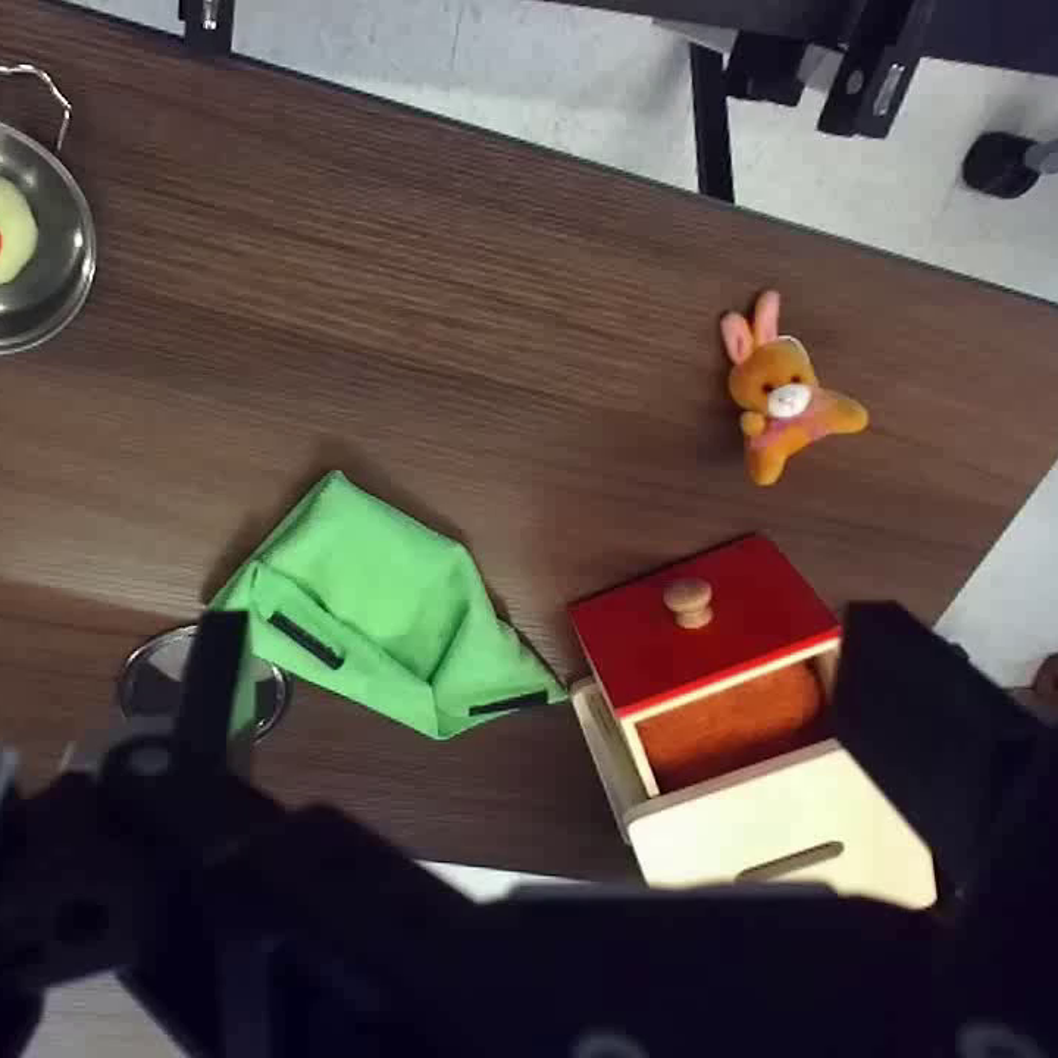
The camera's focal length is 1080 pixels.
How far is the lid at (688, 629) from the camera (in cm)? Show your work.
Physical span ≈ 11.7 cm
Opposite edges: (591, 666), (808, 584)
Span in pixels = sqrt((808 - 591)^2 + (666 - 584)^2) = 232 px
Distance from the camera = focal length * physical span / span in pixels = 1080 * 11.7 / 232 = 54.5 cm
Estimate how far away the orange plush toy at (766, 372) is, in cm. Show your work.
Physical span ≈ 7.4 cm
Opposite edges: (731, 313), (808, 442)
Span in pixels = sqrt((808 - 731)^2 + (442 - 313)^2) = 150 px
Distance from the camera = focal length * physical span / span in pixels = 1080 * 7.4 / 150 = 53.3 cm
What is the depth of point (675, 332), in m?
0.513
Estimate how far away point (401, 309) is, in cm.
48.8
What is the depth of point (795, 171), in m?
1.150
